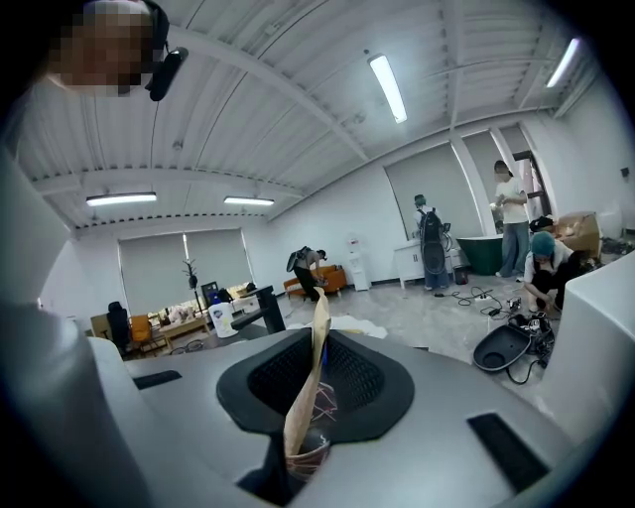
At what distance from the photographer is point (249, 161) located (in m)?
2.209

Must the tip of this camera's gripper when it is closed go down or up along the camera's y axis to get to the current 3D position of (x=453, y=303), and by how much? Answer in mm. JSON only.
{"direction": "down", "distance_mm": 516}

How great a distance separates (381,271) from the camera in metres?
3.243

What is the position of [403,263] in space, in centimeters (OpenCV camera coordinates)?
(150.8, 11.2, 246.6)

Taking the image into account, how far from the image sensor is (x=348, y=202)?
3465 mm

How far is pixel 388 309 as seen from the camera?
197.9cm

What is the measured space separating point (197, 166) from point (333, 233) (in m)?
3.189

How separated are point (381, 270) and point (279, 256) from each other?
3.338 m

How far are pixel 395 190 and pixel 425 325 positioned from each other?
2.724 metres

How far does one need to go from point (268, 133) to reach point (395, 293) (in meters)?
3.285

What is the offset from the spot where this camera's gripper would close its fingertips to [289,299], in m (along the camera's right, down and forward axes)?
(-0.863, 1.189, 4.189)

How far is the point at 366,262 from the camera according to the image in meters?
3.421

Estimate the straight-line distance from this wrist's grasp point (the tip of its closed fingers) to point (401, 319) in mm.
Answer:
1912

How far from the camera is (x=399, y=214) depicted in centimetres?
288.7

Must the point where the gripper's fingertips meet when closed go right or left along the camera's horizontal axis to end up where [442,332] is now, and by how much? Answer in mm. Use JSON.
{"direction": "right", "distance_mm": 1163}

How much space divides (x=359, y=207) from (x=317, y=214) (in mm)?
1180

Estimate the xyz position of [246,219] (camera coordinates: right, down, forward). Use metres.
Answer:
(-2.328, -1.209, 4.493)

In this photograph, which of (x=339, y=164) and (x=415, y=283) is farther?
(x=339, y=164)

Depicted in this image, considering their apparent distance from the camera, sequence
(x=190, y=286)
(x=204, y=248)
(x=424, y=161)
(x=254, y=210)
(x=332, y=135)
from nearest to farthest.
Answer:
(x=332, y=135) < (x=424, y=161) < (x=190, y=286) < (x=204, y=248) < (x=254, y=210)

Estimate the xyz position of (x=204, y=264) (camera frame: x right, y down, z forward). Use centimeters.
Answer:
(-308.9, 19.6, 350.2)

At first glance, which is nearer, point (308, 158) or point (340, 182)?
point (308, 158)

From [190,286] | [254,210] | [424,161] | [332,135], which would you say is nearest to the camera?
[332,135]

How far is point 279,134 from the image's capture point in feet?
6.024

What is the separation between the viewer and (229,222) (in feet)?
13.350

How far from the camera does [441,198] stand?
2.382 meters

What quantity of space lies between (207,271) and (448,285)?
209.41 inches

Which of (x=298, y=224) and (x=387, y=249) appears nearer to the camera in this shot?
(x=387, y=249)
